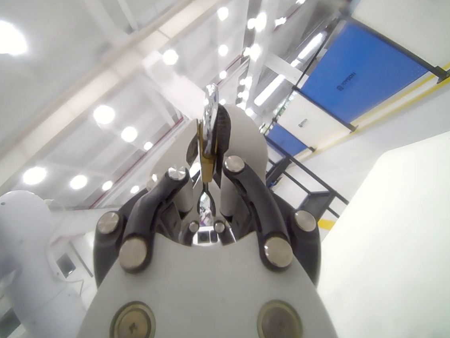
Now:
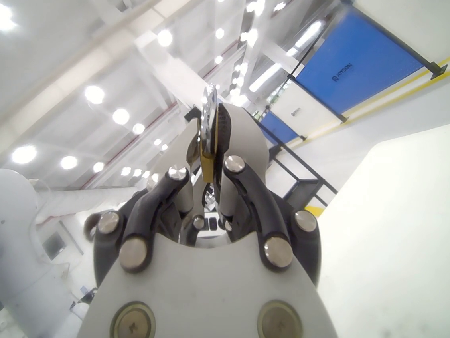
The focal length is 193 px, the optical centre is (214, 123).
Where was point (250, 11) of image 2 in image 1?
[251, 28]
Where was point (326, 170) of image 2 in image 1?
[337, 182]
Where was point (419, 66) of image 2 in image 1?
[423, 71]
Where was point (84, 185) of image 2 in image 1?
[93, 205]
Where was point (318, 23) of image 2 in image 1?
[320, 35]
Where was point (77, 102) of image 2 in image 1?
[87, 122]
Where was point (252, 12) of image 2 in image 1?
[253, 29]
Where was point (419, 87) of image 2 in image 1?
[425, 92]
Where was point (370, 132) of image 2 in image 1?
[381, 140]
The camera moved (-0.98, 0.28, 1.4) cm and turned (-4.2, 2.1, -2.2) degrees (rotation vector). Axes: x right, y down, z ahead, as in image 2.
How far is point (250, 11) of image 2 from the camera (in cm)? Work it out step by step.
Same point in image 1: (251, 28)
Lens distortion: small
With the camera's turn undone = (251, 28) rotated by (4.2, -2.1, 2.2) degrees = (249, 12)
Shift in x = 249 - 250 = -1 px, too small to triangulate
Depth ≈ 398.9 cm
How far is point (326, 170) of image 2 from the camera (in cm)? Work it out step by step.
Same point in image 1: (337, 182)
Lens distortion: small
With the camera's turn undone = (337, 182) rotated by (4.2, -2.1, 2.2) degrees = (323, 170)
Shift in x = 323 - 326 = -3 px, too small to triangulate
Depth ≈ 238.7 cm
